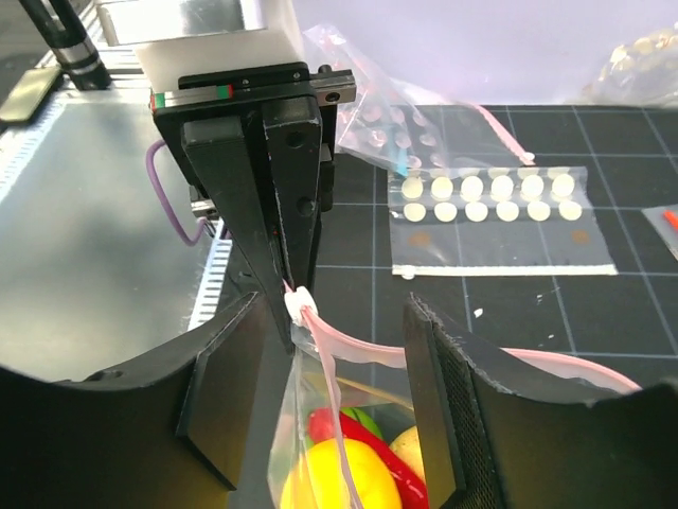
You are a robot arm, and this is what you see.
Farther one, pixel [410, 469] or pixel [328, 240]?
pixel [328, 240]
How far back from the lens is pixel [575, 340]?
~0.447 m
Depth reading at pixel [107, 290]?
~0.510 m
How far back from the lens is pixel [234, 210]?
~0.170 m
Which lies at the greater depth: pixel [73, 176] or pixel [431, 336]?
pixel [73, 176]
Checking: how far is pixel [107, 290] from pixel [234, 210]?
~0.423 m
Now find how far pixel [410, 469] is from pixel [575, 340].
~0.267 m
